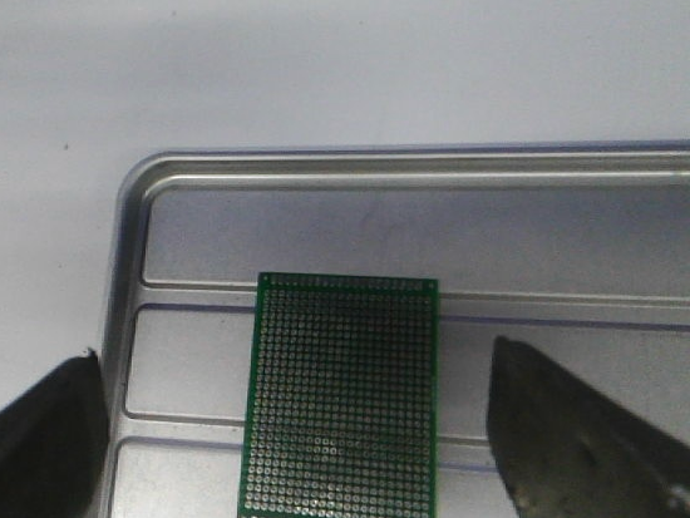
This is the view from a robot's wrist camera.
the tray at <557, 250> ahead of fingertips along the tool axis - 0.089 m
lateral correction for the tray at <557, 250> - Right
